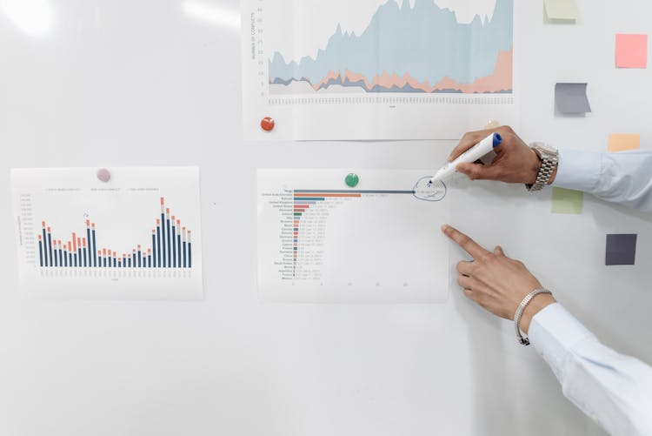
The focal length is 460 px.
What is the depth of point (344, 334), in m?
0.716
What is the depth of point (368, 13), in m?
0.680
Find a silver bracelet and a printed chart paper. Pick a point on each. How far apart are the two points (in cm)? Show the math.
Silver bracelet: pixel (521, 313), depth ≈ 62.7 cm
Printed chart paper: pixel (351, 237), depth ≈ 70.6 cm
Offset across the image ≈ 25.0 cm
Depth offset = 70.6 - 62.7 = 7.9 cm
Straight-line distance = sqrt(offset across the image^2 + depth offset^2) = sqrt(25.0^2 + 7.9^2) = 26.2 cm
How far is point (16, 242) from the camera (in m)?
0.724
